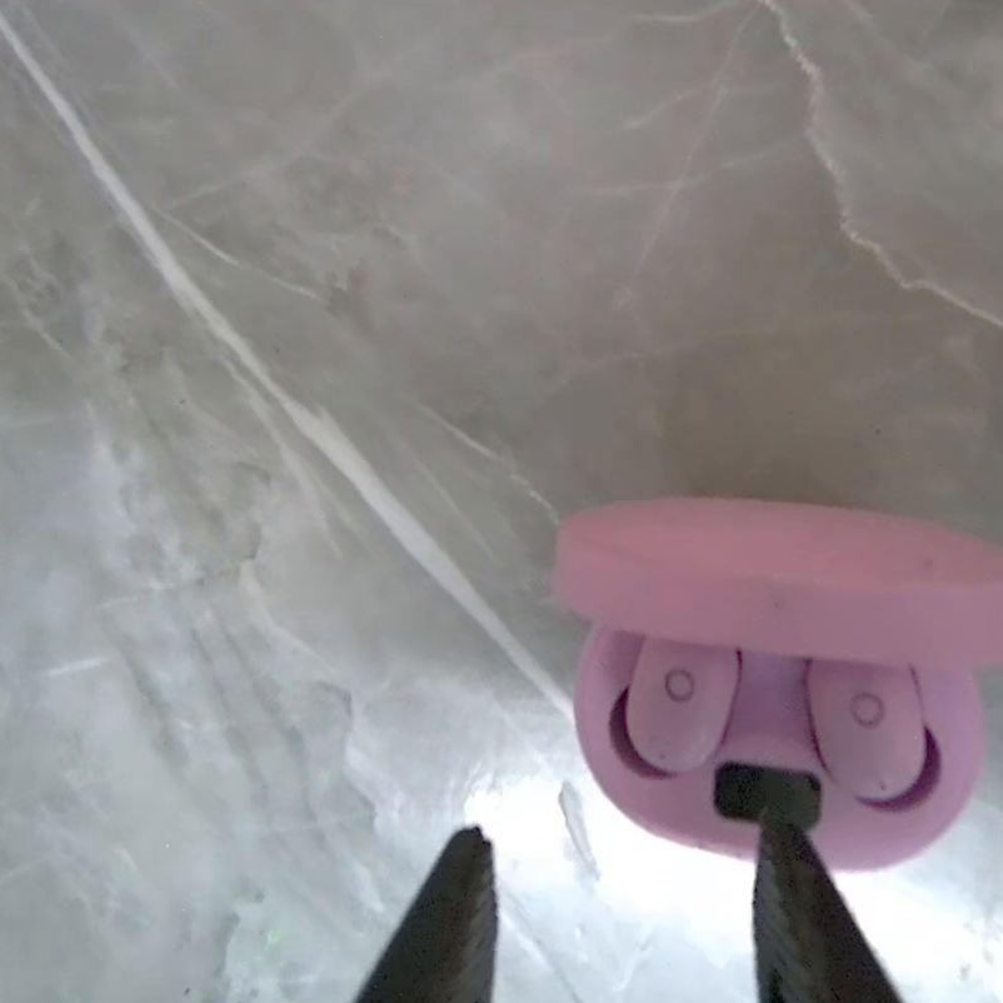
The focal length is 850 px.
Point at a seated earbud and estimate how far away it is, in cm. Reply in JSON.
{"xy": [683, 684], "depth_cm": 11.9}
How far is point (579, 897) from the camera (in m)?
0.15
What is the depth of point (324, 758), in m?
0.15
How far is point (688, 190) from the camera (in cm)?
14.4
